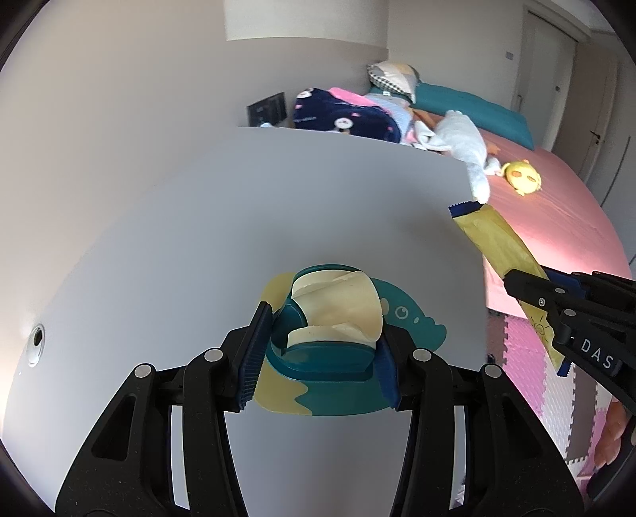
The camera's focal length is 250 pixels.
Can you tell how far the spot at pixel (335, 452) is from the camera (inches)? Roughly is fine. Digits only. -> 5
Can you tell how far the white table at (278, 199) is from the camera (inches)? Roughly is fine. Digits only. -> 11
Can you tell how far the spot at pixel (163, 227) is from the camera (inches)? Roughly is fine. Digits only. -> 10
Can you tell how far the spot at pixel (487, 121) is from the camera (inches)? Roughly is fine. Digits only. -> 52
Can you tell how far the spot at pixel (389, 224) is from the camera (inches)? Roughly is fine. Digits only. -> 10
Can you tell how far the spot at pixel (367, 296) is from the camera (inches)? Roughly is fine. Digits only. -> 4
